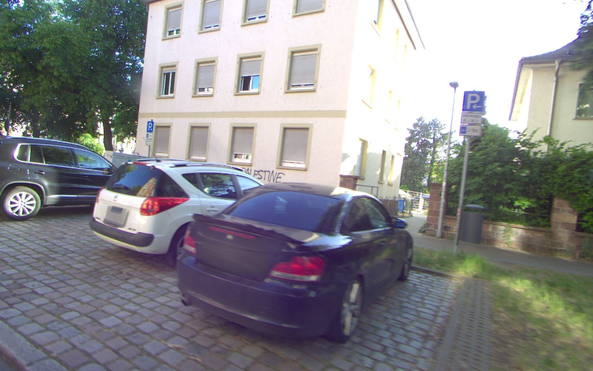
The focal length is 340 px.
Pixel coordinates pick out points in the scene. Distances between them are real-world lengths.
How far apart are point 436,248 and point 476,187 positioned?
226 cm

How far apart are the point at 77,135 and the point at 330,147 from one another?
1395 inches

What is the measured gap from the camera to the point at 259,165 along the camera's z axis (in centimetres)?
1441

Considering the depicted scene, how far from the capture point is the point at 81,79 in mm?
17667

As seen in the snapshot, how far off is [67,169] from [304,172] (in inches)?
313

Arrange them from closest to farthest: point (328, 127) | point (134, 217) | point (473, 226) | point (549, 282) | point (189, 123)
point (134, 217), point (549, 282), point (473, 226), point (328, 127), point (189, 123)

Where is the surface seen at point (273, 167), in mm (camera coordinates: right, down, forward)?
(-940, -718, 14026)

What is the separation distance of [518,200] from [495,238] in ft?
4.07

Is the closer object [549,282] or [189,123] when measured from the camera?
[549,282]

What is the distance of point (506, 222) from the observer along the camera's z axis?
32.8ft

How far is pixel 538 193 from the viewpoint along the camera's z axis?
960 cm

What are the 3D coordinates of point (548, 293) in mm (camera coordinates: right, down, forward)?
(3676, 1519, 4979)

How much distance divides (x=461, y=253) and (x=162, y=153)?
1501cm

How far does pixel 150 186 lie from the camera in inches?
182

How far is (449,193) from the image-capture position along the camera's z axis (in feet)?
35.0

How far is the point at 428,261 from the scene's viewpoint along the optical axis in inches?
251

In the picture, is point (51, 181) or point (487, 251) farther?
point (487, 251)

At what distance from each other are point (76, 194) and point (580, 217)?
12926 mm

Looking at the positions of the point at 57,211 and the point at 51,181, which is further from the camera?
the point at 57,211

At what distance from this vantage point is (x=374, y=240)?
3.66 m

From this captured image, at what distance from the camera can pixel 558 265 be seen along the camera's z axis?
321 inches

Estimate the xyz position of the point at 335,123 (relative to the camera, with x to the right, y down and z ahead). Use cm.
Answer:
(146, -223, 1273)

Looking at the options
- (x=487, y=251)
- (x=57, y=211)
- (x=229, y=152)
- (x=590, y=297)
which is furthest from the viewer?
(x=229, y=152)
